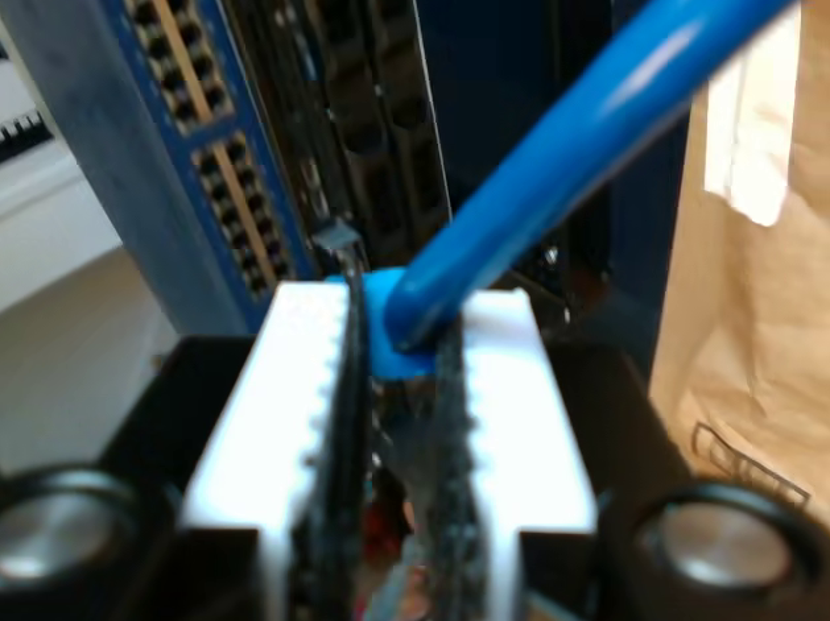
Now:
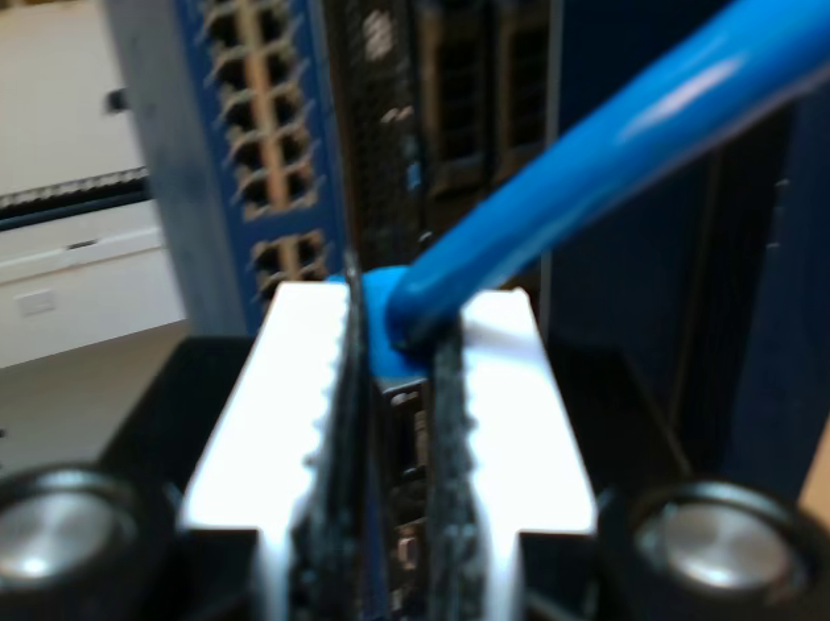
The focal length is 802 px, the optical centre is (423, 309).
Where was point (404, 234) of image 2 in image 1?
[313, 115]
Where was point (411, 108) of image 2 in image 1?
[295, 6]
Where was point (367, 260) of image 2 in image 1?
[288, 146]
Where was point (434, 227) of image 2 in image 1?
[336, 105]
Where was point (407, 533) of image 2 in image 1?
hidden
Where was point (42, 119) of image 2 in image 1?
out of view
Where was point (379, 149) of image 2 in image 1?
[275, 48]
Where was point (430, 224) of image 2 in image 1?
[332, 104]
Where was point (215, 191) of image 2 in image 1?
[148, 115]
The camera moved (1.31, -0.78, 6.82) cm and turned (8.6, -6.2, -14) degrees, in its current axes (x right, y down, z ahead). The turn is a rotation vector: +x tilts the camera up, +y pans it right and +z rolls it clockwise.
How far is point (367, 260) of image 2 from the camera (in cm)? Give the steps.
Same point in image 1: (288, 146)
Lens distortion: small
Without the rotation = (288, 146) rotated by (-8.6, 6.2, 14) degrees = (405, 252)
Shift in x = 405 - 367 = 38 px
Pixels from centre = 405 - 423 = -18 px
Depth = (focal length × move right - pixels from centre × move ahead) / shift = (802 × 1.31 - (-18) × 6.82) / 38 = (1050.62 - (-122.76)) / 38 = 1173.38 / 38 = 30.9 cm
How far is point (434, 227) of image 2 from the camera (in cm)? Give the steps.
Same point in image 1: (336, 105)
Lens distortion: small
Without the rotation = (336, 105) rotated by (-8.6, 6.2, 14) degrees = (460, 225)
Shift in x = 460 - 434 = 26 px
Pixels from centre = 460 - 423 = 37 px
Depth = (focal length × move right - pixels from centre × move ahead) / shift = (802 × 1.31 - 37 × 6.82) / 26 = (1050.62 - 252.34) / 26 = 798.28 / 26 = 30.7 cm
